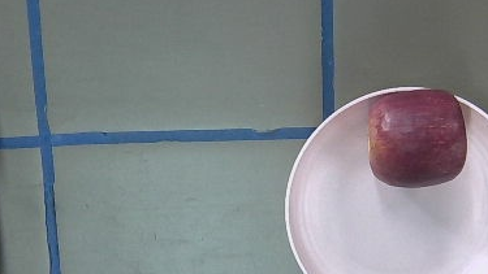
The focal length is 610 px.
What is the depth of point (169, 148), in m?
0.514
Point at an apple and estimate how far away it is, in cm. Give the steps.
Location: (417, 125)
Opposite edges: (368, 138), (466, 138)
Apparent size = 466 − 368 = 98 px
Actual size ≈ 6.9 cm
Distance from the camera = focal length × actual size / apparent size = 610 × 6.9 / 98 = 42.9 cm
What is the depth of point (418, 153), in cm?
43.4
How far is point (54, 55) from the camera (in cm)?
50.3
